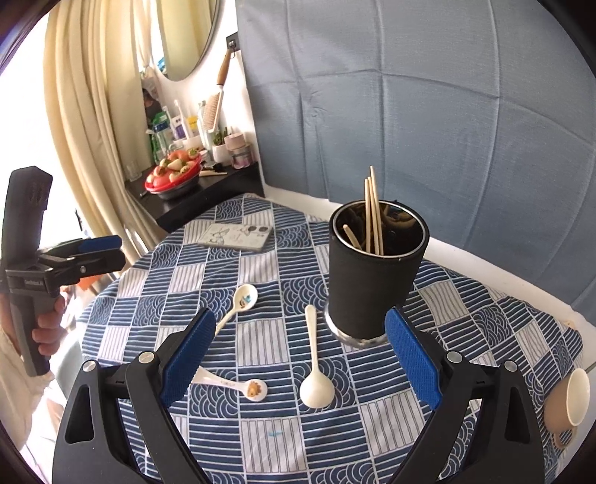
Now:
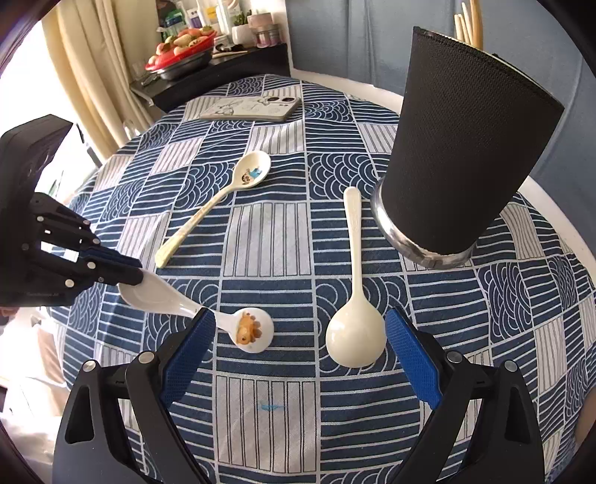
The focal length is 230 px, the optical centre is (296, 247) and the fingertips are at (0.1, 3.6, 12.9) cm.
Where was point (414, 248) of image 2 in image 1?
[350, 338]
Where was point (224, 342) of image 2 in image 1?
[243, 402]
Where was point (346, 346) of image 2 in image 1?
[312, 396]
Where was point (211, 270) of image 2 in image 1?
[229, 363]
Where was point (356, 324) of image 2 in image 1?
[316, 384]
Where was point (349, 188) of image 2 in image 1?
[308, 306]
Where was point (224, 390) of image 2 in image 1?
[246, 428]
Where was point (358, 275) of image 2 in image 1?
[315, 359]
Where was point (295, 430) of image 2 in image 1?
[290, 445]
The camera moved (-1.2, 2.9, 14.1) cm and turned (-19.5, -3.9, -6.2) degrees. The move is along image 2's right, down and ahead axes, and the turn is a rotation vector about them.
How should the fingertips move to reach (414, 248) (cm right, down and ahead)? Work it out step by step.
Same point in image 1: (350, 338)
Lens distortion: too large to triangulate
Depth by eye ≈ 17.0 cm
Right of the camera ≈ 9.5 cm
Down from the camera ≈ 0.1 cm
Offset = (right, down, depth) - fingertips = (9.5, 0.1, 17.0) - (0.1, 3.6, 12.9) = (9.4, -3.5, 4.1) cm
Between the fingers? no
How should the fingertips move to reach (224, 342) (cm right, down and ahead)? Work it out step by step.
Same point in image 1: (243, 402)
Lens distortion: too large to triangulate
Depth by eye ≈ 15.3 cm
Right of the camera ≈ -5.3 cm
Down from the camera ≈ 7.0 cm
Offset = (right, down, depth) - fingertips = (-5.3, 7.0, 15.3) - (0.1, 3.6, 12.9) = (-5.4, 3.4, 2.4) cm
Between the fingers? no
